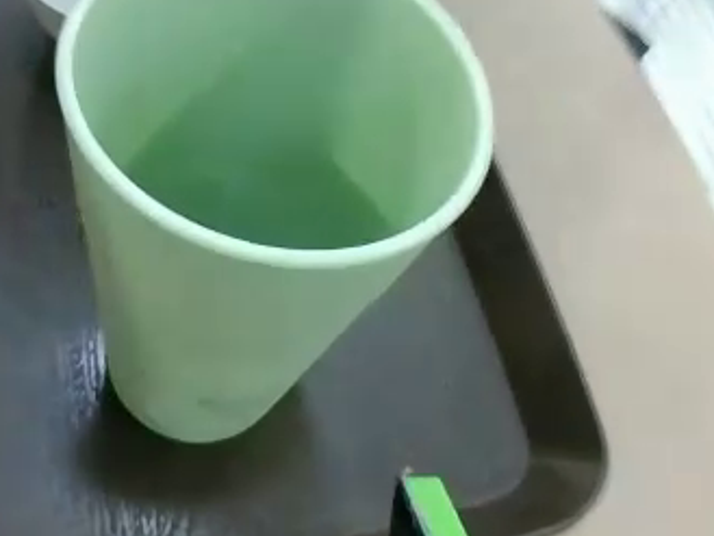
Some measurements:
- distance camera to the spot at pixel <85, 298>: 28.6 cm.
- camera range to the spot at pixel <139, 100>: 19.2 cm.
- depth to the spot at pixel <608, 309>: 36.2 cm.
